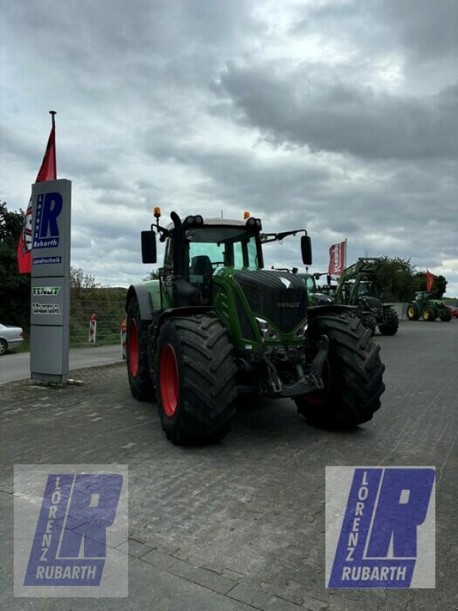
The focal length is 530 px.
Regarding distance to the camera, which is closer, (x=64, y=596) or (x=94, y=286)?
(x=64, y=596)

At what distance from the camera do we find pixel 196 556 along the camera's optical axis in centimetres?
323

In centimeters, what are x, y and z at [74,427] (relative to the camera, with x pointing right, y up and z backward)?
(-183, -144, -630)

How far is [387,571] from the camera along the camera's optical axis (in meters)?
3.11

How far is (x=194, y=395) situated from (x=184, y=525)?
60.0 inches

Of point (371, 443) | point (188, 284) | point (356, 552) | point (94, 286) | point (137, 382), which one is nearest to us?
point (356, 552)

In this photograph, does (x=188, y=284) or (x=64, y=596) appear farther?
(x=188, y=284)

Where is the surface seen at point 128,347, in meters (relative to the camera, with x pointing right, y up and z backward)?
(-1.70, -0.70, -8.99)

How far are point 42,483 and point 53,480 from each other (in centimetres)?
10

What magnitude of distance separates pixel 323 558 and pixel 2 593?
1824 mm

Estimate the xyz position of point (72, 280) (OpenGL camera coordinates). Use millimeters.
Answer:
(-7166, 1133, -24312)

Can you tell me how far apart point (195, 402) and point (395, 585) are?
8.21ft

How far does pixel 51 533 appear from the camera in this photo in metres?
3.57

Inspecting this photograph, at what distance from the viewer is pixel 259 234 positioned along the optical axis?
7.33 m

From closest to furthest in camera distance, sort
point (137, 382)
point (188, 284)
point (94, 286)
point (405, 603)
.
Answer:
1. point (405, 603)
2. point (188, 284)
3. point (137, 382)
4. point (94, 286)

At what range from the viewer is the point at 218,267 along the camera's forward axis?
6.72m

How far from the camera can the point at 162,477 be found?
14.9 ft

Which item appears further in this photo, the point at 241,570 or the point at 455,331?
the point at 455,331

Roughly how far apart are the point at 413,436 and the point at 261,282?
7.96 ft

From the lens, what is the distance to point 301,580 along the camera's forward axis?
9.75 ft

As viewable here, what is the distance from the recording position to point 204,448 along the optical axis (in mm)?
5316

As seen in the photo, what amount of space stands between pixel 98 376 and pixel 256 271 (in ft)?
18.6

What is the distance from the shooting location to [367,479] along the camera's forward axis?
178 inches
